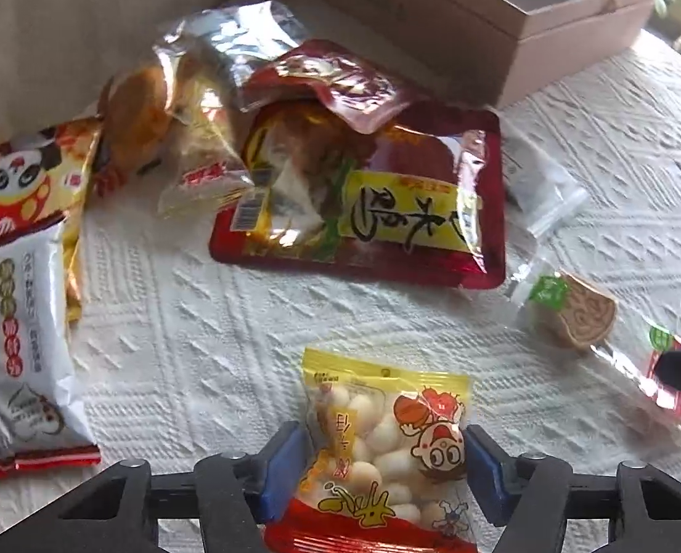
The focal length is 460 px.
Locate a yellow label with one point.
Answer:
[373, 201]

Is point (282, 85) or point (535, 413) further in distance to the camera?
point (282, 85)

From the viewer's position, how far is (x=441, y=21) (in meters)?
0.228

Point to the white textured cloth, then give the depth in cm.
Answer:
[656,164], 23.0 cm

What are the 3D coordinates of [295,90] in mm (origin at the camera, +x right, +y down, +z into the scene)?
(-23, -89, 208)

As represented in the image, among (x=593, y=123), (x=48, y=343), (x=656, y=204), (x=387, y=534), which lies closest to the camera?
(x=387, y=534)

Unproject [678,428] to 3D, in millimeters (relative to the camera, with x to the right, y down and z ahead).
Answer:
(152, 66, 158)

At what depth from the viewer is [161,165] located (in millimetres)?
204

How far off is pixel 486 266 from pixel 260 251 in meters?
0.095

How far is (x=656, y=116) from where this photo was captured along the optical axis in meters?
0.252

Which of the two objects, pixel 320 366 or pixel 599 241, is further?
pixel 599 241

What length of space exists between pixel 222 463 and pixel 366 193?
0.132 m

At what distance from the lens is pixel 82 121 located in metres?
0.208

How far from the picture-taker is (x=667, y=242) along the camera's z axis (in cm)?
20.4

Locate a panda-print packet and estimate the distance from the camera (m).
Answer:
[31,177], 0.190 m

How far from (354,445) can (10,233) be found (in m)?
0.171

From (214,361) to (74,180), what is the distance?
0.117 meters

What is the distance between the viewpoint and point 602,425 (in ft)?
0.530

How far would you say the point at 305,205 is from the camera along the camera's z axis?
20.0cm

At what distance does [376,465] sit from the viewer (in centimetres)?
13.1
